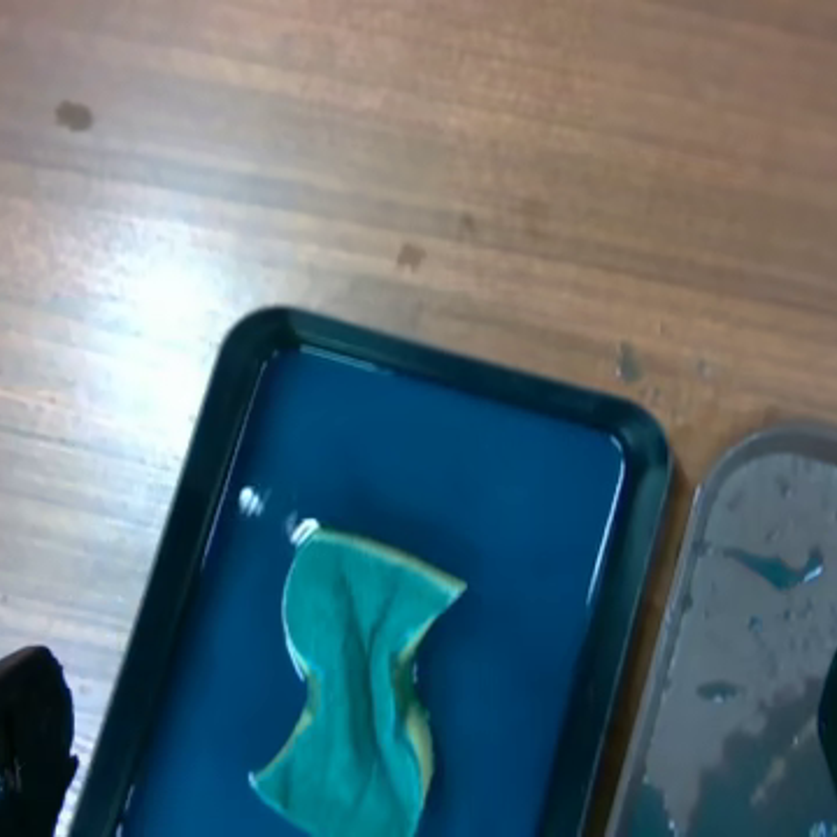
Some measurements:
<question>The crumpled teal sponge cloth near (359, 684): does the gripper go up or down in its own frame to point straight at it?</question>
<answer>It's down.</answer>
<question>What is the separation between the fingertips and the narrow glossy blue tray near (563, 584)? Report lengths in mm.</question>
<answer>I'd put it at 244 mm.</answer>
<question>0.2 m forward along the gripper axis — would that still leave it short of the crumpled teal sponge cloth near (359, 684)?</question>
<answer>no</answer>
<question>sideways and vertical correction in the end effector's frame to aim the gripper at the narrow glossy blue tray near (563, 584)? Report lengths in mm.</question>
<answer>It's 51 mm to the right and 138 mm down in the gripper's frame.</answer>
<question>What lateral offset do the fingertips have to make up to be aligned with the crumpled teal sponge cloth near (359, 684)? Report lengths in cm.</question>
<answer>3.5 cm to the left or so.</answer>
